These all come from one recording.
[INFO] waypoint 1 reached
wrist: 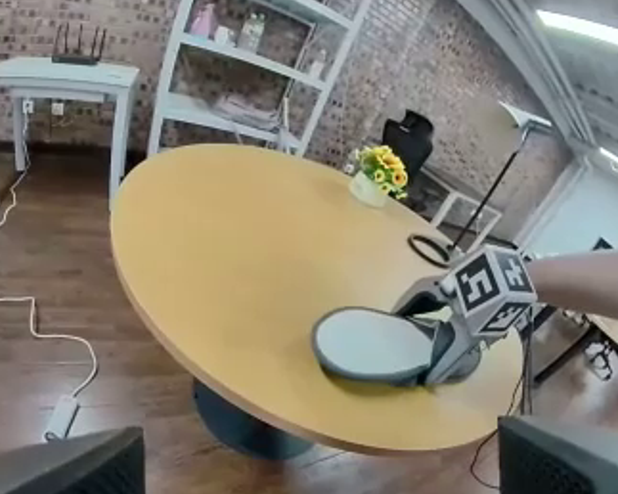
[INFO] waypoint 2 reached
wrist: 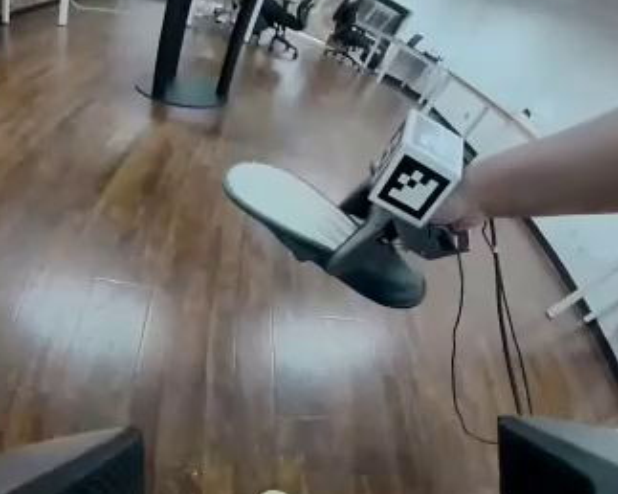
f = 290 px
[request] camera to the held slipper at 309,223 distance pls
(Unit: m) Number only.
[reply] 0.36
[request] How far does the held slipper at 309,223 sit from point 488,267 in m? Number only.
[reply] 1.88
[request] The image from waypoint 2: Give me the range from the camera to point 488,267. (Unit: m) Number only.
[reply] 1.77
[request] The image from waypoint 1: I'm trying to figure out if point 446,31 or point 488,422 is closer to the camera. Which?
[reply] point 488,422
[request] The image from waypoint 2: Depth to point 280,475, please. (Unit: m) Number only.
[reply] 0.55
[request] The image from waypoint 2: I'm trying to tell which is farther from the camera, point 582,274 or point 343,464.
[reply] point 582,274
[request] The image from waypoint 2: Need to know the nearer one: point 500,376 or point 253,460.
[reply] point 253,460
